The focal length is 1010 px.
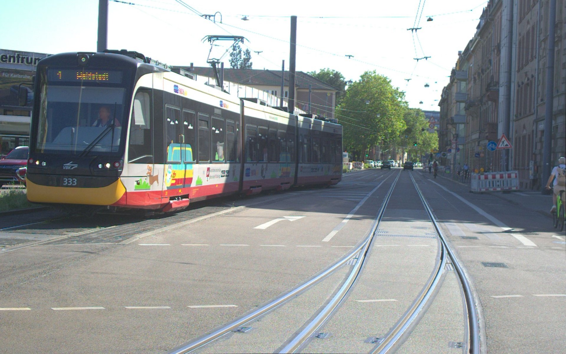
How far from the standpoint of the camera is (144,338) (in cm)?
886

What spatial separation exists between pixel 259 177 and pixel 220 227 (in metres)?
12.2

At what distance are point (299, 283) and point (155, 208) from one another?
8281 mm

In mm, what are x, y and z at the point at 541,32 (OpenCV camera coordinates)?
(15965, -8604, 61998)

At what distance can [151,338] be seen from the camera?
892cm

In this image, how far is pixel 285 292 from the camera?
12258 millimetres

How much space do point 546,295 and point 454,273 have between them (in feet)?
8.02

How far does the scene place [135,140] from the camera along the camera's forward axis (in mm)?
19988

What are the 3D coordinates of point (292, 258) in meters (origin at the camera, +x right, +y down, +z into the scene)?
(0.19, 1.34, 16.14)

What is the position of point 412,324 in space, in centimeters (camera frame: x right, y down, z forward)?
(130, 149, 998)

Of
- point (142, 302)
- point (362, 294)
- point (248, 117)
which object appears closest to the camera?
point (142, 302)

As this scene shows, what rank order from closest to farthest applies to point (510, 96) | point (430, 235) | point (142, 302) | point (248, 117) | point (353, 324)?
1. point (353, 324)
2. point (142, 302)
3. point (430, 235)
4. point (248, 117)
5. point (510, 96)

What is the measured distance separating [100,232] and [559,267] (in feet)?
28.1

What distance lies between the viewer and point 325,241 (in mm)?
19872

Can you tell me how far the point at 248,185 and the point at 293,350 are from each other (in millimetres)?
24146

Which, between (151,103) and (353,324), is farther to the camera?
(151,103)

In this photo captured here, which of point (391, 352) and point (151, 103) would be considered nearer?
point (391, 352)

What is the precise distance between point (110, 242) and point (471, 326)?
8855mm

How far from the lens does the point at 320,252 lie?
57.2ft

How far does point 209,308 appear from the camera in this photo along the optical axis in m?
10.7

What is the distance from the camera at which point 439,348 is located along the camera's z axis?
29.4 feet

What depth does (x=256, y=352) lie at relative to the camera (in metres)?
8.51

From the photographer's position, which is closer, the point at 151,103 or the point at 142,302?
the point at 142,302
